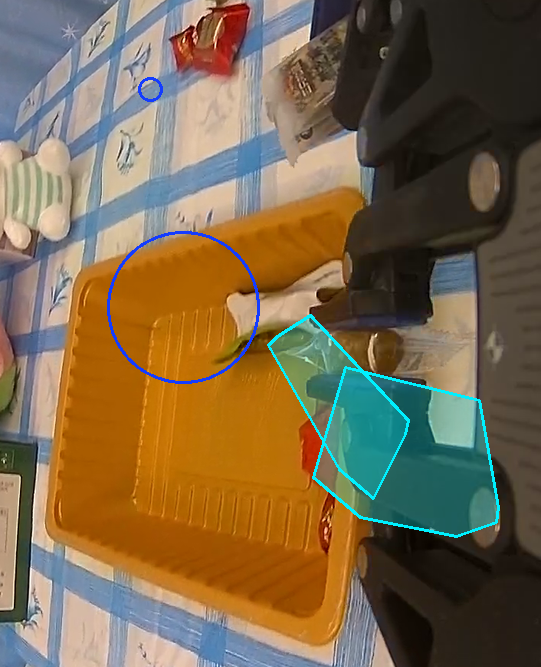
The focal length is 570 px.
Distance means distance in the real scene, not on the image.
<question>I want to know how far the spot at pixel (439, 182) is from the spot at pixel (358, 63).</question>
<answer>The distance from the spot at pixel (439, 182) to the spot at pixel (358, 63) is 114 millimeters.</answer>
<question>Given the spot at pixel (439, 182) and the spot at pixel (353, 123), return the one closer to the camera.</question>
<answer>Of the two, the spot at pixel (439, 182) and the spot at pixel (353, 123), the one nearest the camera is the spot at pixel (439, 182).</answer>
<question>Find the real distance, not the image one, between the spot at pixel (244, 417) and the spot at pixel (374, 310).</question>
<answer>In the real scene, the spot at pixel (244, 417) and the spot at pixel (374, 310) are separated by 283 millimeters, point to point.</answer>
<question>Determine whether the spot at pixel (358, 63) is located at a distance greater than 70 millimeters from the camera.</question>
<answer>Yep</answer>
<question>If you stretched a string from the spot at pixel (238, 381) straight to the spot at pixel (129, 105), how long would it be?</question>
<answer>A straight line from the spot at pixel (238, 381) to the spot at pixel (129, 105) would be 342 millimeters long.</answer>
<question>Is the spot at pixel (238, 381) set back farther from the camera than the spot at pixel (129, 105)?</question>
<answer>Nope</answer>
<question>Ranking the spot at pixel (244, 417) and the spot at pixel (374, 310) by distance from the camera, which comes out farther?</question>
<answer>Of the spot at pixel (244, 417) and the spot at pixel (374, 310), the more remote from the camera is the spot at pixel (244, 417).</answer>
